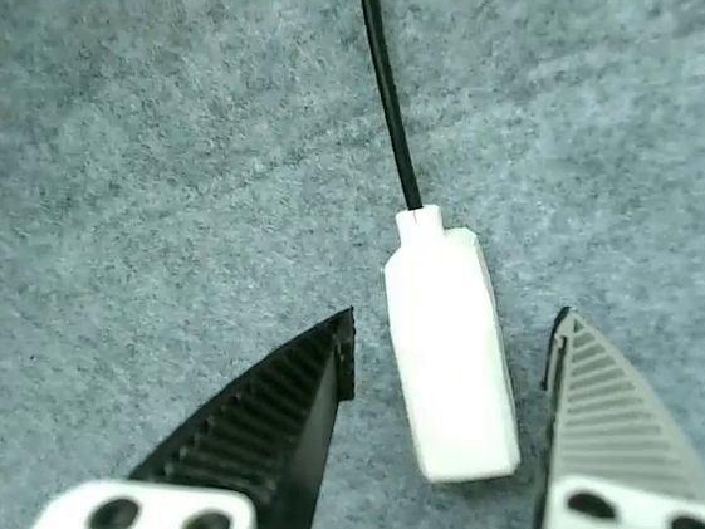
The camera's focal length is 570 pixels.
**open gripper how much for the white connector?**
Probably around 0.9in.

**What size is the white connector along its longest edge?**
2.3in or so.

